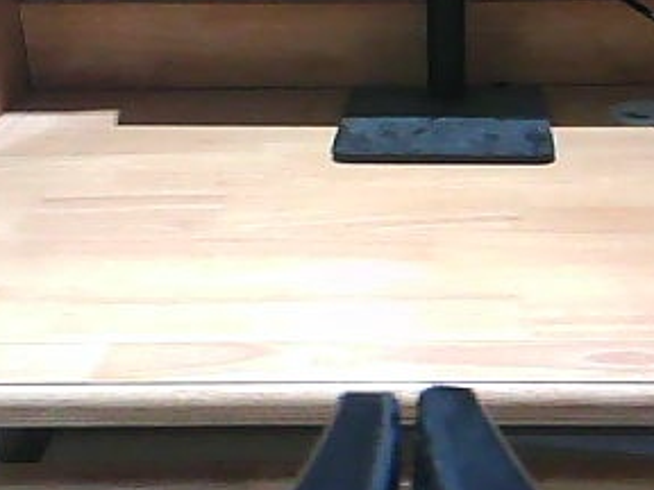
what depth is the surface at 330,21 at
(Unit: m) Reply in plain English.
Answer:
The camera sees the surface at 330,21 at a depth of 1.007 m.
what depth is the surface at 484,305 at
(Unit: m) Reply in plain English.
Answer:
The camera sees the surface at 484,305 at a depth of 0.651 m.
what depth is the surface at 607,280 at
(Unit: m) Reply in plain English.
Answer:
The camera sees the surface at 607,280 at a depth of 0.669 m.
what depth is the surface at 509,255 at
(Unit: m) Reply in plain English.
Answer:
The camera sees the surface at 509,255 at a depth of 0.699 m.
